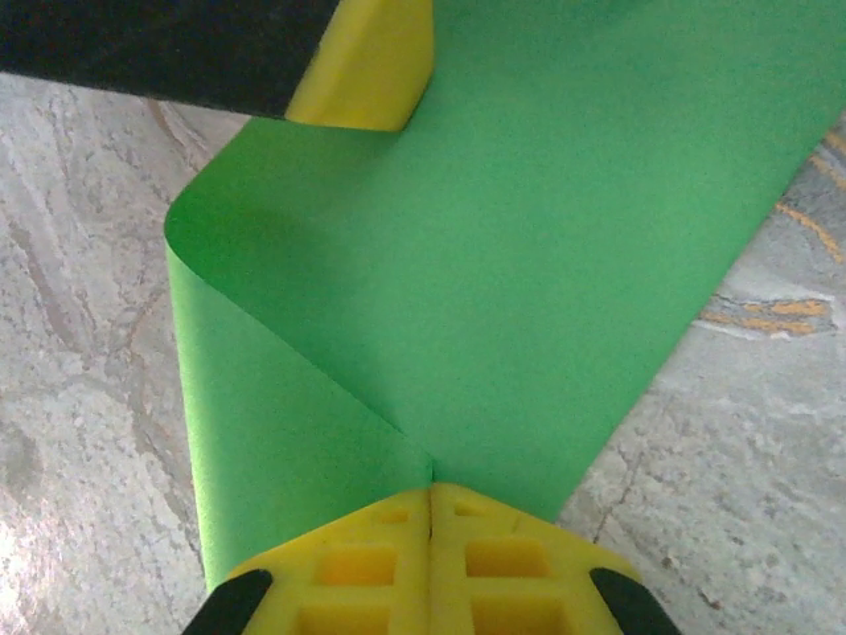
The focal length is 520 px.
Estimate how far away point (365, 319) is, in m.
0.105
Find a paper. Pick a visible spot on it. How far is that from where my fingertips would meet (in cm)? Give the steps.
Where the fingertips would meet: pixel (430, 513), depth ≈ 9.3 cm
Paper: pixel (459, 291), depth ≈ 9.8 cm
Ahead = object depth - fingertip depth = 9.8 - 9.3 = 0.5 cm
Right of the fingertips ≈ 0.5 cm
Down from the fingertips ≈ -4.0 cm
Distance = √(ahead² + right² + down²) = √(0.5² + 0.5² + (-4.0)²) = 4.1 cm
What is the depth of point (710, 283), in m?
0.084
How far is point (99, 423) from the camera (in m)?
0.129
